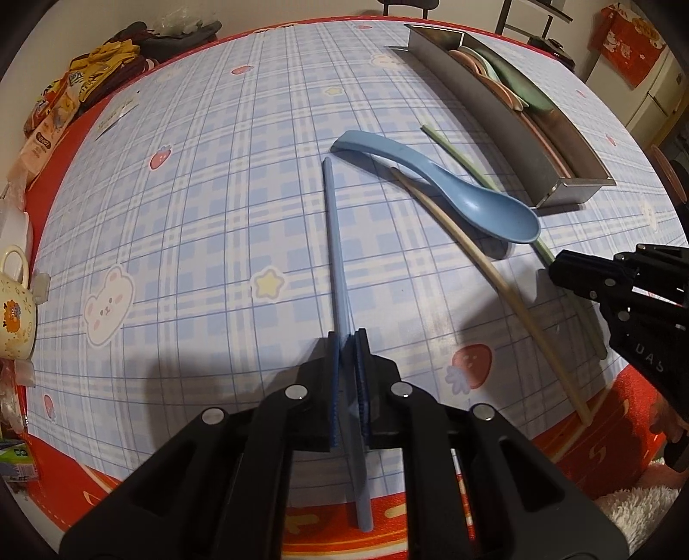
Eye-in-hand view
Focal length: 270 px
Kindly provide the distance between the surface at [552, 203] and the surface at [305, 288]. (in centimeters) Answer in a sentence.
I'd say 19.3 cm.
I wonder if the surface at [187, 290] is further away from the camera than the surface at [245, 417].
Yes.
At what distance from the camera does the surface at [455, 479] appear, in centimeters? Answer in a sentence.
Its depth is about 3.9 cm.
